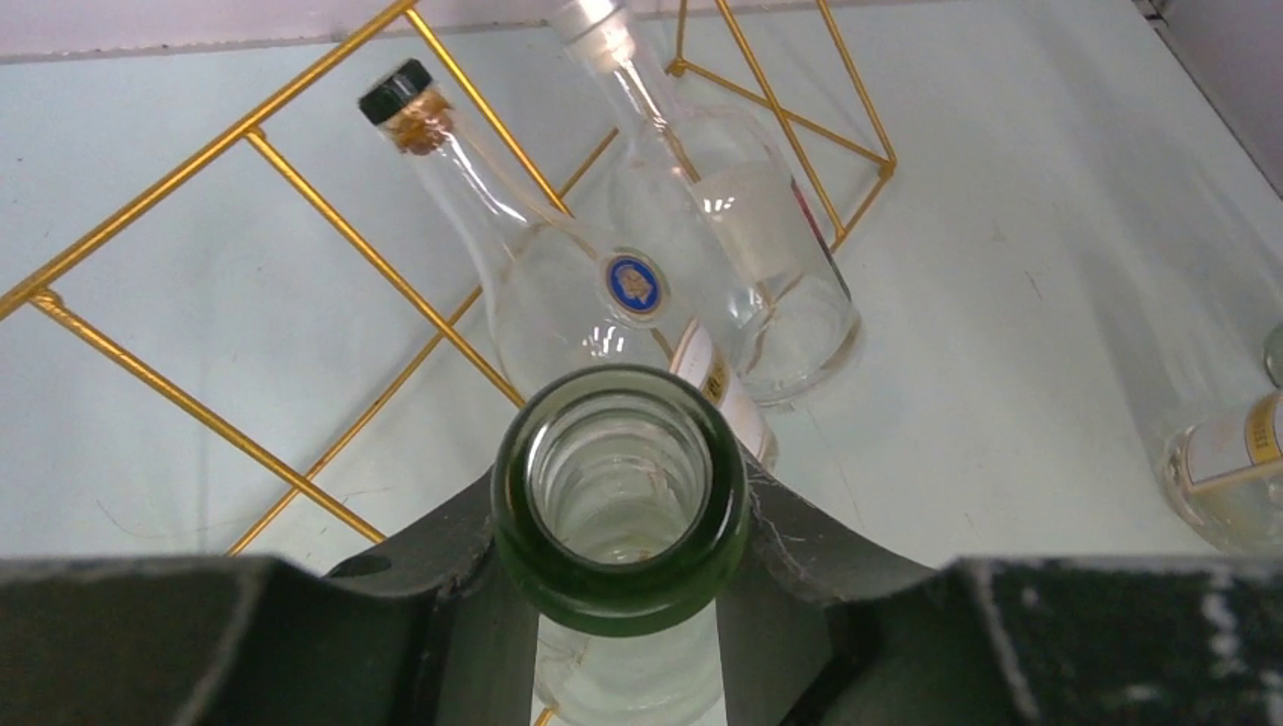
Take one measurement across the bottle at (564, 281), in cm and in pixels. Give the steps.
Actual size ≈ 6.8 cm
Opposite edges: (492, 334), (619, 242)
Size in pixels = √((619 − 492)² + (334 − 242)²) = 157 px
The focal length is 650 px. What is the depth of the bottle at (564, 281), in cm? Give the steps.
Distance from the camera = focal length × actual size ÷ size in pixels = 650 × 6.8 ÷ 157 = 28.2 cm
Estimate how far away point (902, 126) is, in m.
0.541
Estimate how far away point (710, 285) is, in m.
0.322
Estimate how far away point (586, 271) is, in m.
0.264
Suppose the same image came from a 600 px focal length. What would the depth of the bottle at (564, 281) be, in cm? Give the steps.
Distance from the camera = focal length × actual size ÷ size in pixels = 600 × 6.8 ÷ 157 = 26.0 cm
